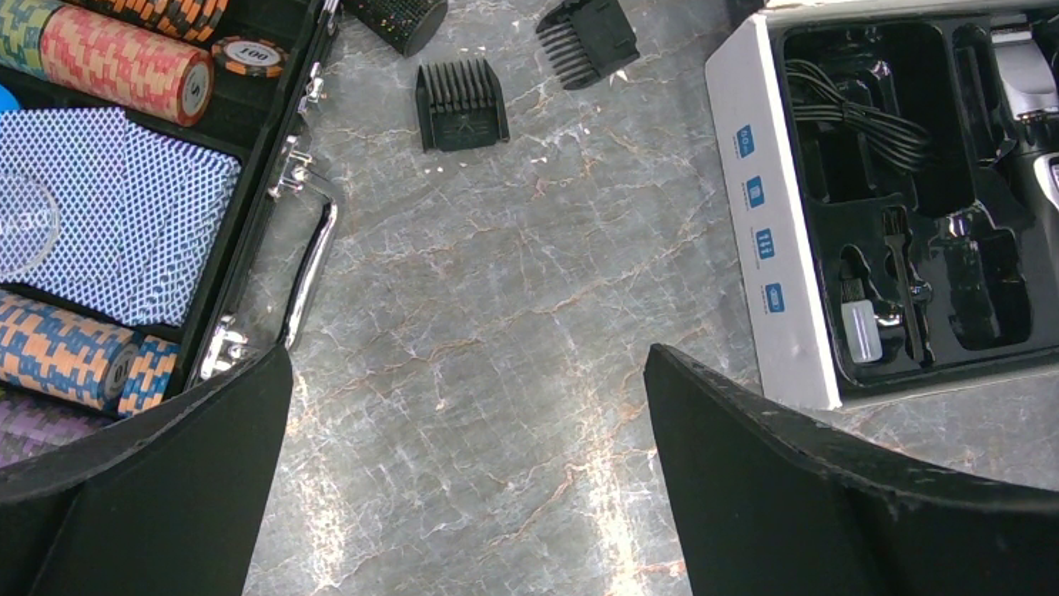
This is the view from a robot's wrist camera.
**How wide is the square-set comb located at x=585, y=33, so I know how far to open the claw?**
~4.8 centimetres.

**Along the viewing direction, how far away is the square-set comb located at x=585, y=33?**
~35.8 centimetres.

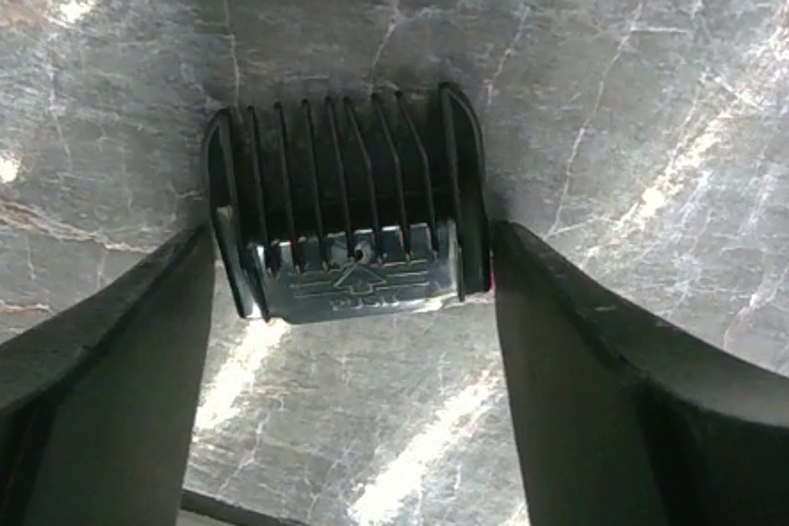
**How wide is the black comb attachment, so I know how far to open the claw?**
~4.8 centimetres.

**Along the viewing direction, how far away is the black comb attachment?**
~13.3 centimetres.

